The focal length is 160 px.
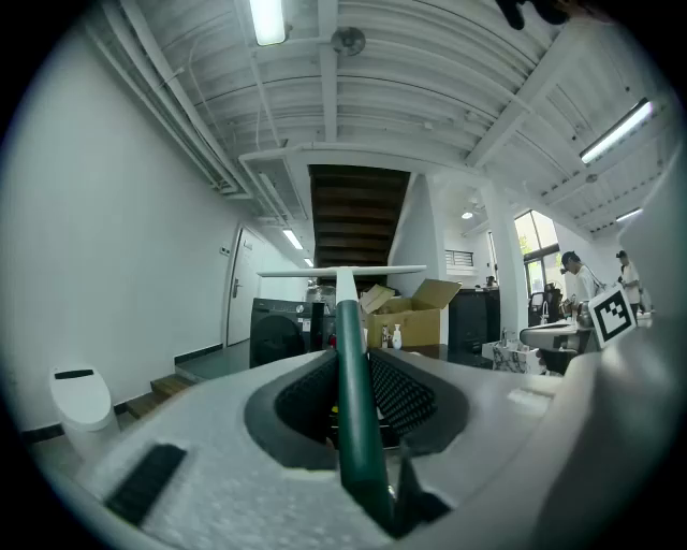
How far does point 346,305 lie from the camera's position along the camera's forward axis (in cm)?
12.7

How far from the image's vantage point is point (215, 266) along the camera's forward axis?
6.236ft

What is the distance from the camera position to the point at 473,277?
5.623m

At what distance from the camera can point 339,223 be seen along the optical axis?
240.4 centimetres

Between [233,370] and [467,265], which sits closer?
[233,370]

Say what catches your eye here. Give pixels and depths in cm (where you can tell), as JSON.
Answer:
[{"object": "blade", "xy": [341, 271]}, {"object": "green handle", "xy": [351, 365], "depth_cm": 9.6}]

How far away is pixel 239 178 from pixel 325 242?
151.9 cm

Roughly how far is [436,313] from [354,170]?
1824 millimetres

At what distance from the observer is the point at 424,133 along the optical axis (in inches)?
50.93

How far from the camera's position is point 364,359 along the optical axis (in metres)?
0.100

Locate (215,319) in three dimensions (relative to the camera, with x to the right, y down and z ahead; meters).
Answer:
(-1.887, 0.664, 1.882)

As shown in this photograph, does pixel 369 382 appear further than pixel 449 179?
No

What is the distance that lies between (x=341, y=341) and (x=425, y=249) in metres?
1.839

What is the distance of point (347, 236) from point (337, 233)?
0.200 m

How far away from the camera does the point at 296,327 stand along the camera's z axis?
1.281 m

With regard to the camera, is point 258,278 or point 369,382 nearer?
point 369,382

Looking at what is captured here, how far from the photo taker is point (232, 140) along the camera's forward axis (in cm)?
129.5

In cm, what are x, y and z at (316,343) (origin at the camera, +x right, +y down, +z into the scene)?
(-29.0, 64.3, 139.8)
